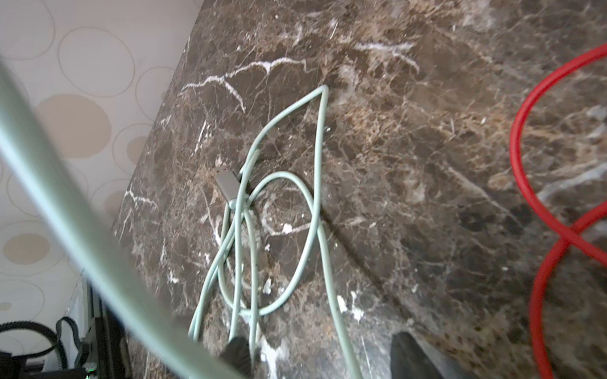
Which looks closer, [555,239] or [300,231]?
[555,239]

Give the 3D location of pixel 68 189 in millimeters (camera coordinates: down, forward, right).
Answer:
(0, 49, -38)

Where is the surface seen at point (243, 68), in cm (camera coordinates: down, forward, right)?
(-12.5, 32.0, -6.4)

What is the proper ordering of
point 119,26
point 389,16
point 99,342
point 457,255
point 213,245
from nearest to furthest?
point 457,255 < point 389,16 < point 213,245 < point 99,342 < point 119,26

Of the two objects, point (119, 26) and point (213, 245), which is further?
point (119, 26)

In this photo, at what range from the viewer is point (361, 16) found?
0.661 ft

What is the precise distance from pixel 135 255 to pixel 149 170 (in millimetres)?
127

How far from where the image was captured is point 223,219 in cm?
26.4

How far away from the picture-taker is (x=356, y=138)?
176 mm

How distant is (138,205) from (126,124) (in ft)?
0.628

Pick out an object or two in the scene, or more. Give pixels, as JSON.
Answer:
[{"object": "green cable", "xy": [43, 162]}]

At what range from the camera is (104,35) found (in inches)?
19.90

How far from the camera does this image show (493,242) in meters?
0.111

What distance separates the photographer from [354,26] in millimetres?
205

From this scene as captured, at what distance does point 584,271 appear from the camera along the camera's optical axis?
0.295 feet

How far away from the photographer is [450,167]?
0.130m

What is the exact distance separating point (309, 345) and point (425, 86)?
0.148 metres

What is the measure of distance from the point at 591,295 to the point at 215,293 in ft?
0.769
